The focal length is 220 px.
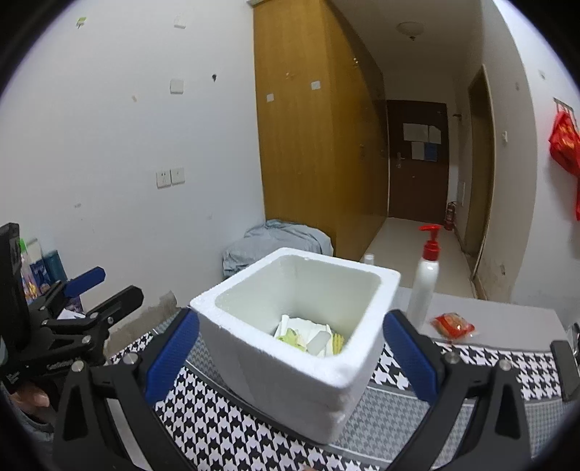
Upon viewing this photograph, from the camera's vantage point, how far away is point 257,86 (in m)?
1.342

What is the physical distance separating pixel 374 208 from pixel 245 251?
5.912 feet

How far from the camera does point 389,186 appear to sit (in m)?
3.425

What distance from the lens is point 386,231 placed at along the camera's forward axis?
295.9 centimetres

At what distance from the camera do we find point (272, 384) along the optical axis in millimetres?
172

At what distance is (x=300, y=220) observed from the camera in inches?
63.07

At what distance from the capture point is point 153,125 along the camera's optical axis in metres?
0.848

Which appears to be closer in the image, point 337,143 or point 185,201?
point 185,201

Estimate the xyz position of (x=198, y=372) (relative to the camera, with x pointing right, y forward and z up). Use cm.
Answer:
(-15.1, 29.8, -20.6)

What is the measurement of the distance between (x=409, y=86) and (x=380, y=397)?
406.1 centimetres

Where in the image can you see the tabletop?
[508,319]

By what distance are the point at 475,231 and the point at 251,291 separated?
9.203 ft

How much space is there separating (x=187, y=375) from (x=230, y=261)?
1100mm

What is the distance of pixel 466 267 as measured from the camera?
6.056 ft

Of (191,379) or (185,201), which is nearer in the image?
(191,379)

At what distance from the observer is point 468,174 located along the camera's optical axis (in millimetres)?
2039

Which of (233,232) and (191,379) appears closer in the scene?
(191,379)

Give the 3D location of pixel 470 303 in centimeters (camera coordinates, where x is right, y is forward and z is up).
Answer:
(41.5, 37.4, -13.2)
